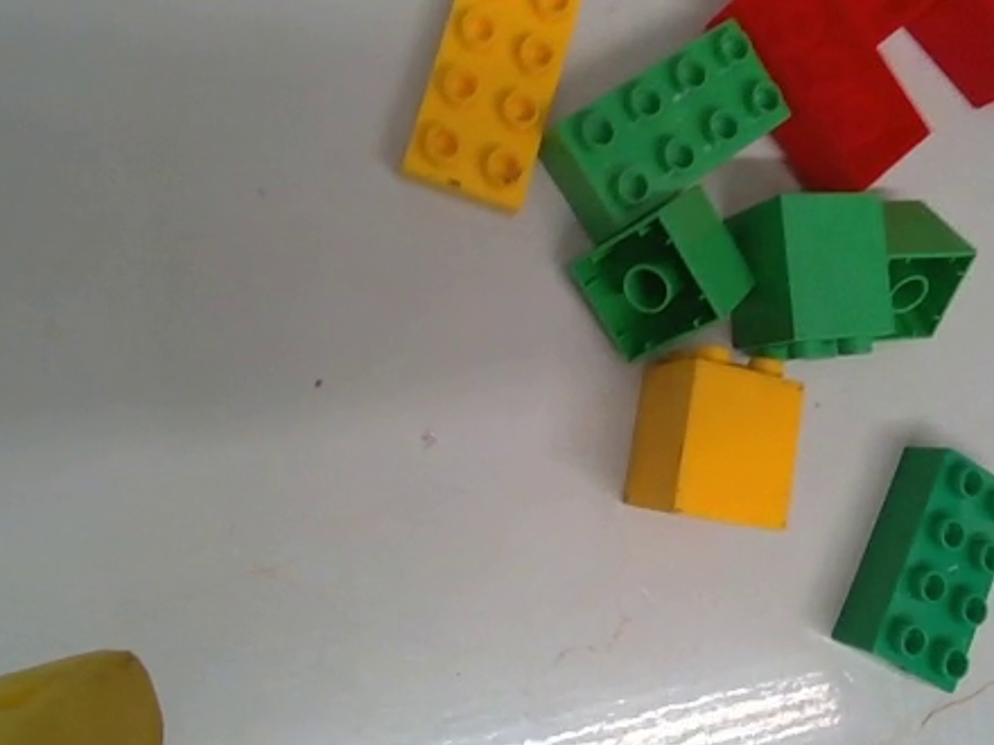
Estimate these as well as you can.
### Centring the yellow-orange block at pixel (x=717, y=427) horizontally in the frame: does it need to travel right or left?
left

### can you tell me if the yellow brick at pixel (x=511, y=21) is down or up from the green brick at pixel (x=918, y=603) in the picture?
up

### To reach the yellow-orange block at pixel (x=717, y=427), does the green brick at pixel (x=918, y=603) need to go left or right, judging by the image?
left

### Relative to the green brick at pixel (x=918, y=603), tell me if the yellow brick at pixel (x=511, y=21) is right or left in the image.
left

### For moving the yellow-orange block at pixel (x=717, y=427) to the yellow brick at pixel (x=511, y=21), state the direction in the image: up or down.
up

